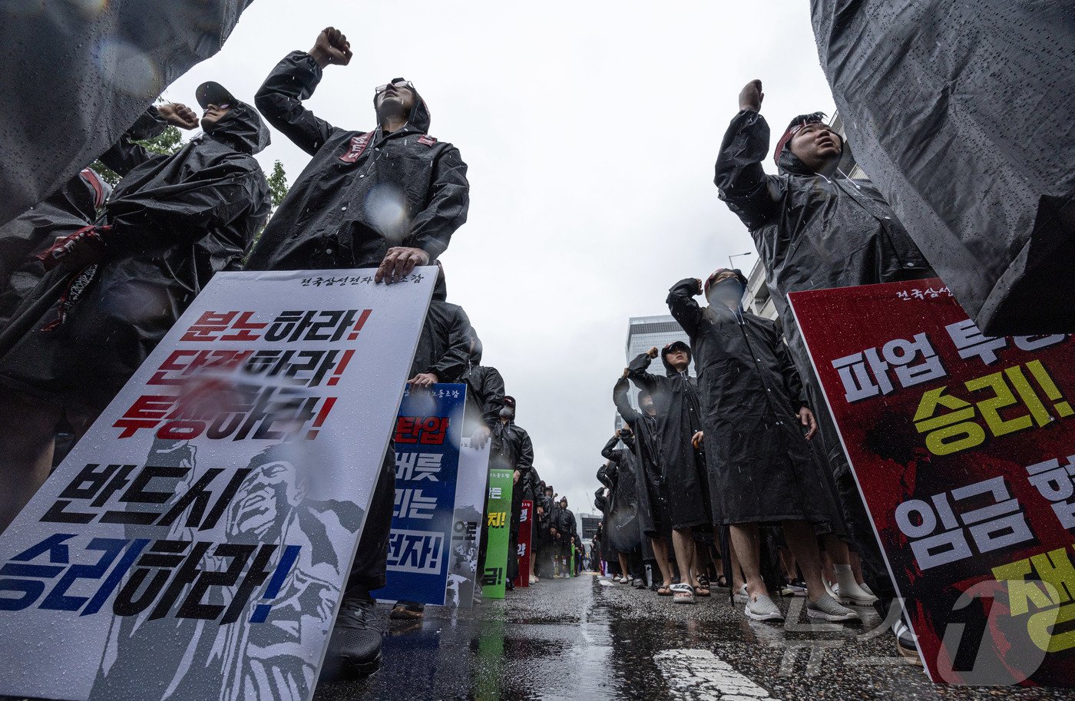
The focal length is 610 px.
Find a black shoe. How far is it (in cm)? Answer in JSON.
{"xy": [357, 636], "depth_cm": 141.2}
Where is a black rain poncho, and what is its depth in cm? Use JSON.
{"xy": [811, 239], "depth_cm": 193.9}
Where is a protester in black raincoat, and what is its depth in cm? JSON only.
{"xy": [359, 231], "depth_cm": 182.7}
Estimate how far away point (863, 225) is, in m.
1.829
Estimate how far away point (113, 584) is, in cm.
109.0
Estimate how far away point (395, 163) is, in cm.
201.1
